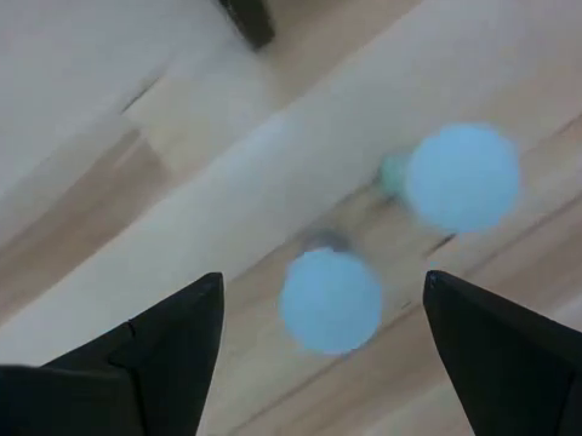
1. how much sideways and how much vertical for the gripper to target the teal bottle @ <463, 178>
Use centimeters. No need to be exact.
3 centimetres to the right, 3 centimetres up.
